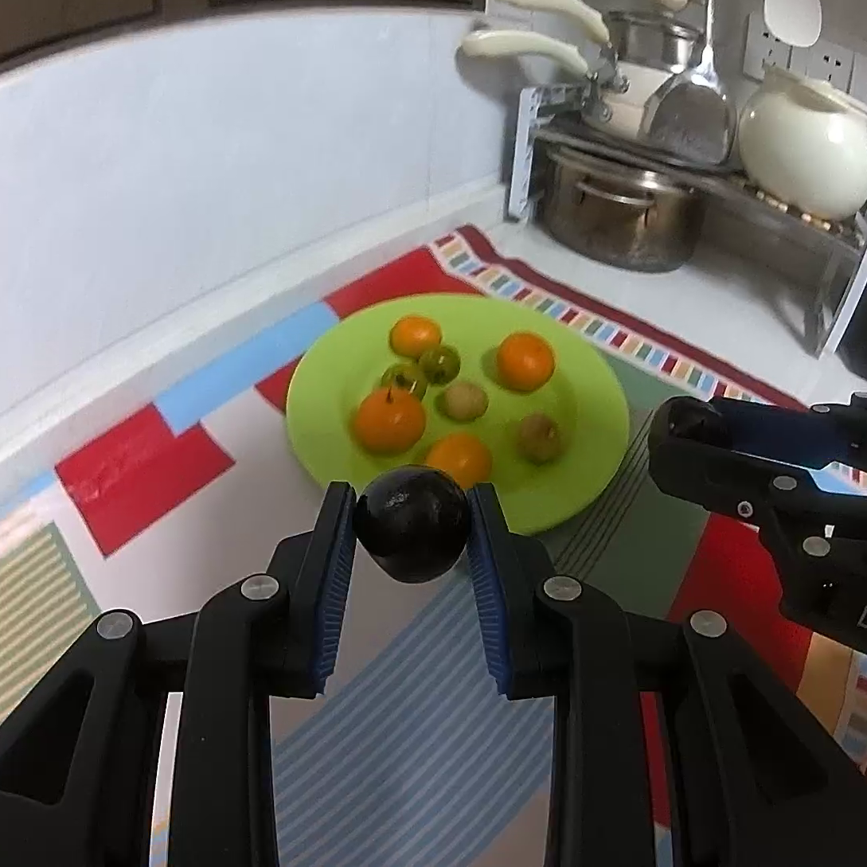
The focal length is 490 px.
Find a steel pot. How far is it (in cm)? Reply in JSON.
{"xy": [621, 214], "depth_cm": 44.3}
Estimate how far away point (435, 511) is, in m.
0.109
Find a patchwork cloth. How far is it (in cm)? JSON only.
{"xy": [413, 764], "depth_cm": 16.0}
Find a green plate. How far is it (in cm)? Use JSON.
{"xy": [346, 361], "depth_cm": 33.9}
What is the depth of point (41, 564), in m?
0.215
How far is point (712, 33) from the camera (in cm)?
32.2
